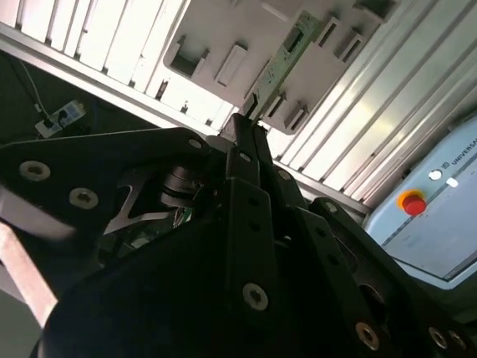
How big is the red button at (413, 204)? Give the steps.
True span ≈ 3.1 cm
Endpoints: (406, 197), (422, 213)
Span in pixels = √((422 − 406)² + (213 − 197)²) = 23 px
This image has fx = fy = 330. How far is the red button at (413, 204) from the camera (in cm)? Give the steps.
Distance from the camera = focal length × true span ÷ span in pixels = 330 × 3.1 ÷ 23 = 44.5 cm
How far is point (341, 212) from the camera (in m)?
0.12
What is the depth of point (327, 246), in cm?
8.8
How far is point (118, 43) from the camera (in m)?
0.43
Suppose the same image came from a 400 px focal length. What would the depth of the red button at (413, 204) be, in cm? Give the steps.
Distance from the camera = focal length × true span ÷ span in pixels = 400 × 3.1 ÷ 23 = 53.9 cm
